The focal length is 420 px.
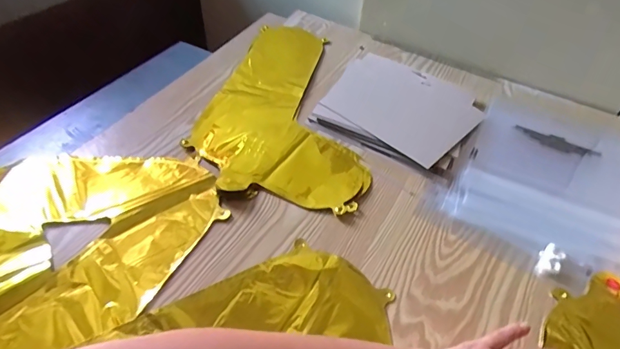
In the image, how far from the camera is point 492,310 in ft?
1.40

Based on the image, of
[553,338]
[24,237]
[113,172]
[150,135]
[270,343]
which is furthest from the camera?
[150,135]

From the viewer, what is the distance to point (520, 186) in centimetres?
55.4

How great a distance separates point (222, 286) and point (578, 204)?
0.45m

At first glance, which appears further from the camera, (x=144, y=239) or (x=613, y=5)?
(x=613, y=5)

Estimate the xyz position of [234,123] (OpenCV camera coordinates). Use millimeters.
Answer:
(-110, -74, 613)

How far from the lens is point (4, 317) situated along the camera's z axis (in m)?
0.40

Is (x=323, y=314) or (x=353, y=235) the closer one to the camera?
(x=323, y=314)

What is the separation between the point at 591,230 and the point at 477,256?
15.8cm

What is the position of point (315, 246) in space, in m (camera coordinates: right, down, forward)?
(0.006, 0.081, 0.470)

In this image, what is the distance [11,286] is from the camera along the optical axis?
16.84 inches

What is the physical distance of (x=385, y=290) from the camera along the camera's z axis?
437 mm

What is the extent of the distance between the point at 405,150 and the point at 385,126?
0.05m

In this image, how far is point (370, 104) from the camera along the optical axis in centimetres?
63.2

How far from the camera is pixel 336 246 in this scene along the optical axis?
47.2 centimetres

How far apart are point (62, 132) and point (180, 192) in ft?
0.84

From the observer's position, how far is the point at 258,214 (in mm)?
500

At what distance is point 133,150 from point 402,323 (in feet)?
1.34

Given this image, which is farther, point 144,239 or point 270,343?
point 144,239

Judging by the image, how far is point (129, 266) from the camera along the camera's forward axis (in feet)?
1.47

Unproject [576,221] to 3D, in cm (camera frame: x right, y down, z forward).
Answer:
(32.9, 5.8, 51.7)

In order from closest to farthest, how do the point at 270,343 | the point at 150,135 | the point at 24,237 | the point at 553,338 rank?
the point at 270,343, the point at 553,338, the point at 24,237, the point at 150,135

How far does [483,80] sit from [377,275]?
458 mm
